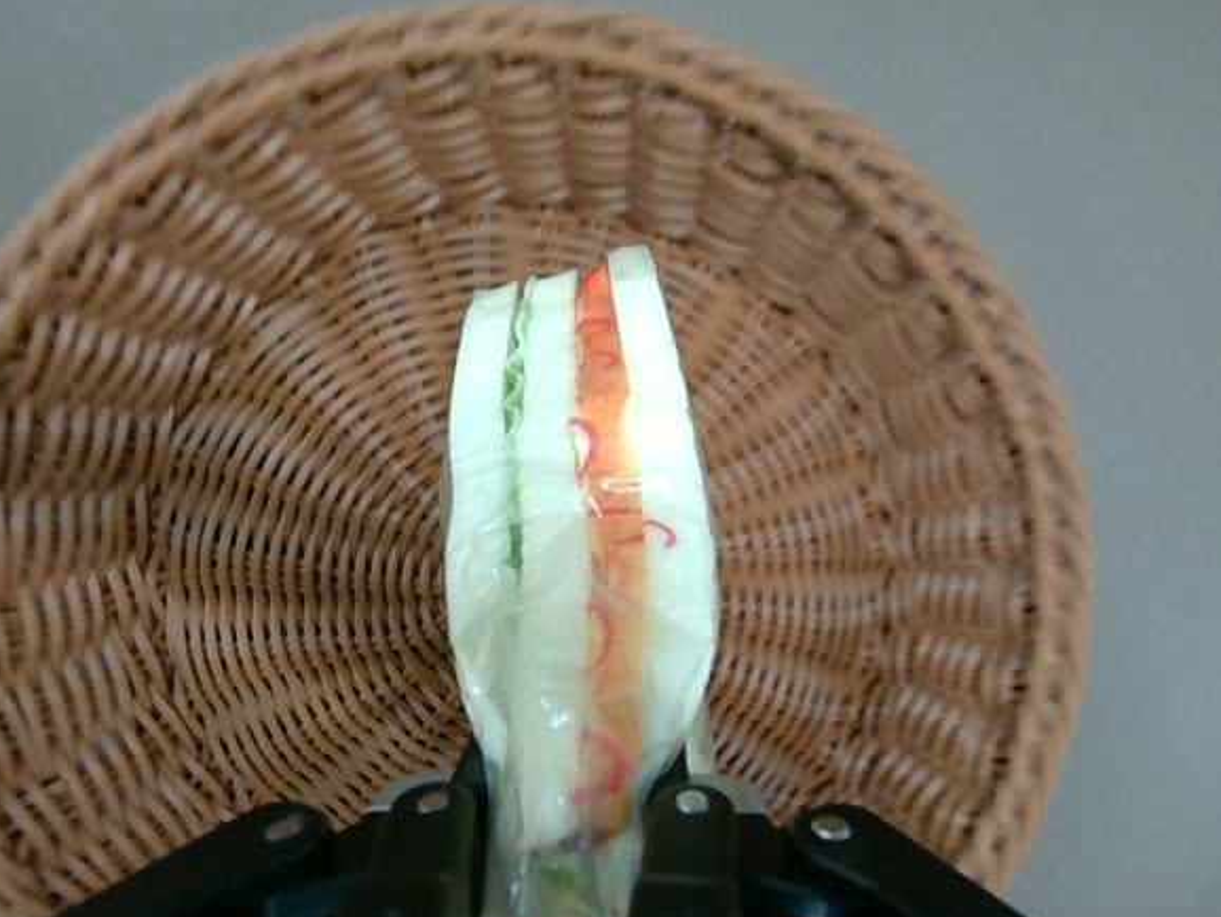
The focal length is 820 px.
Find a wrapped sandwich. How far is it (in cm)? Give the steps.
Pixel: (581, 571)
Edges: (449, 617), (719, 604)
Apparent size = sqrt((719 - 449)^2 + (617 - 604)^2) = 270 px
Real size: about 4.6 cm
Distance = focal length * real size / apparent size = 820 * 4.6 / 270 = 14.0 cm
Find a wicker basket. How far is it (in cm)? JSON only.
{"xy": [220, 491], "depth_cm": 24.0}
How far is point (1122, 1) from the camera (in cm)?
26.2
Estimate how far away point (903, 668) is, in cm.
24.5
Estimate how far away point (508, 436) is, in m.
0.15
